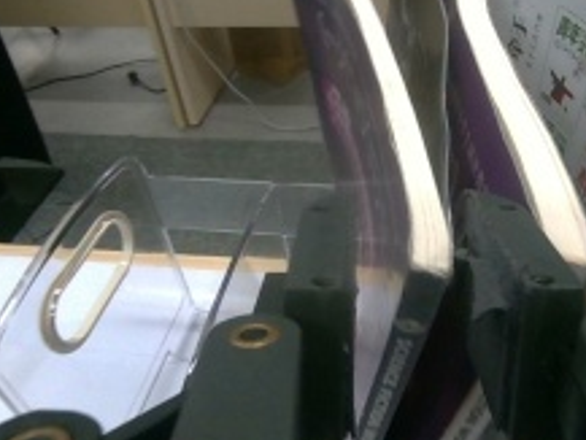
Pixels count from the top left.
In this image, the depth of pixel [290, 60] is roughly 78.4 inches.
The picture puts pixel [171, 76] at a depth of 68.7 inches.
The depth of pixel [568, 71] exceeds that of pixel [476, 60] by 1.7 inches.
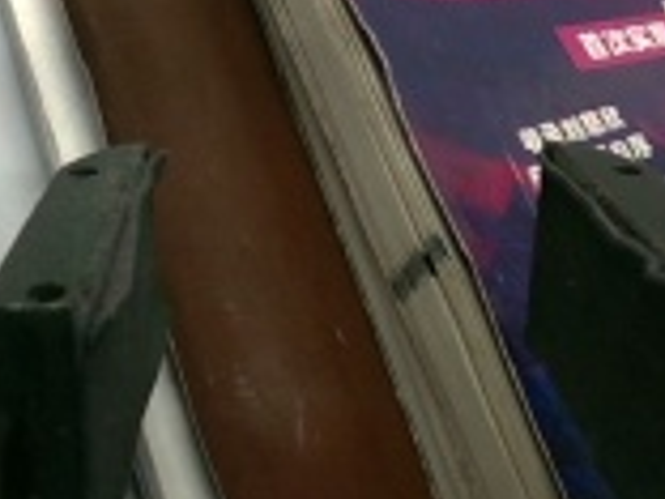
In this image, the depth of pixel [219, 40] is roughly 5.8 inches.
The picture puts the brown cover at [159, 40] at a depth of 5.6 inches.
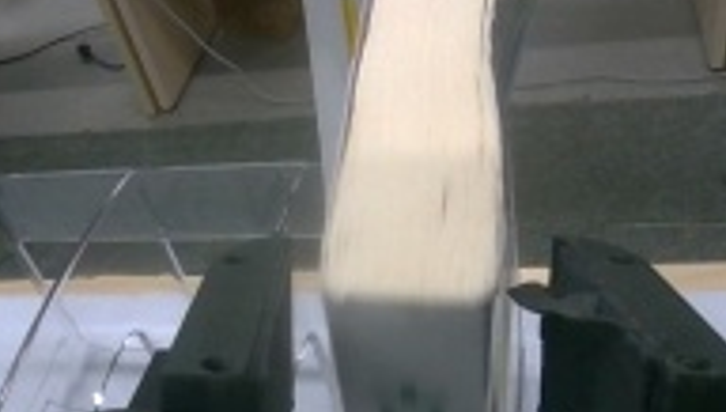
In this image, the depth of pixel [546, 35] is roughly 72.9 inches.
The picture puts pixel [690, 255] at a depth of 51.2 inches.
